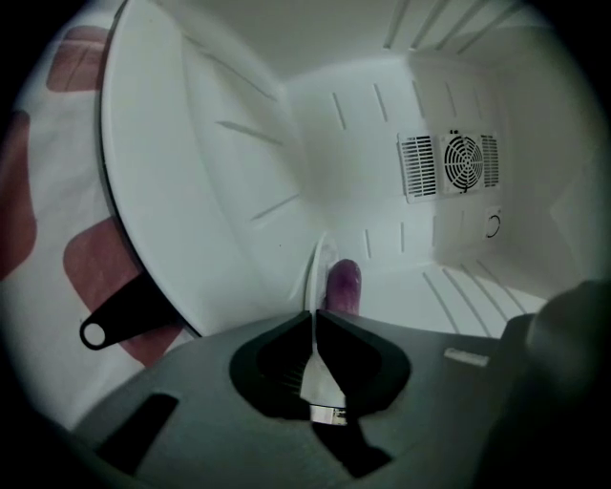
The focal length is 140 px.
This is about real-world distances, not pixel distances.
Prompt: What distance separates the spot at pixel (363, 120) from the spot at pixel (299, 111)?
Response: Approximately 0.087 m

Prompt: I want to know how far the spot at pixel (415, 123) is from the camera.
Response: Approximately 0.134 m

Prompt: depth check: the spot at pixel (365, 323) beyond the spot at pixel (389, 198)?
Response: No

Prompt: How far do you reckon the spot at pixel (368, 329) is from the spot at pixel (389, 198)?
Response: Approximately 0.182 m

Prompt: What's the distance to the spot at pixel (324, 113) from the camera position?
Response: Approximately 0.154 m

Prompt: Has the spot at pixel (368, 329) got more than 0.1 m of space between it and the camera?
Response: No

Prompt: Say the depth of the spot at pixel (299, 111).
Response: Approximately 0.158 m

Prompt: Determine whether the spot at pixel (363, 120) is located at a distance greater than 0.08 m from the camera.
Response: Yes

